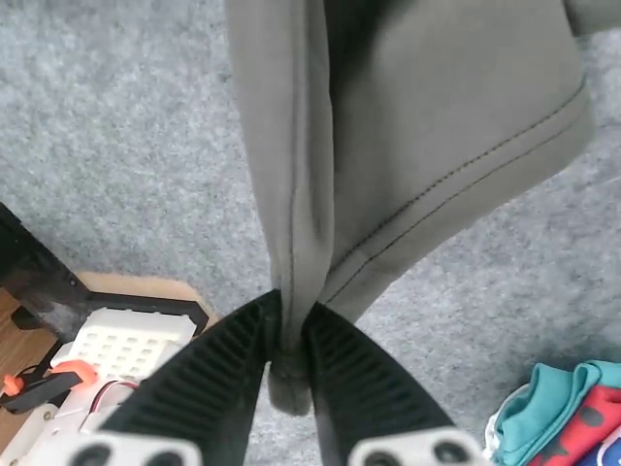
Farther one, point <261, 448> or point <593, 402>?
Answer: point <261, 448>
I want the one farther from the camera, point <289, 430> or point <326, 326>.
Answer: point <289, 430>
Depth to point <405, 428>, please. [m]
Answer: 0.082 meters
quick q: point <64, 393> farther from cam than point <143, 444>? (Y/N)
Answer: Y
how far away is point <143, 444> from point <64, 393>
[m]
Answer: 0.217 meters
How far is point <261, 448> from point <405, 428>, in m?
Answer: 0.247 meters
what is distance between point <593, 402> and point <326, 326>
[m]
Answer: 0.156 meters
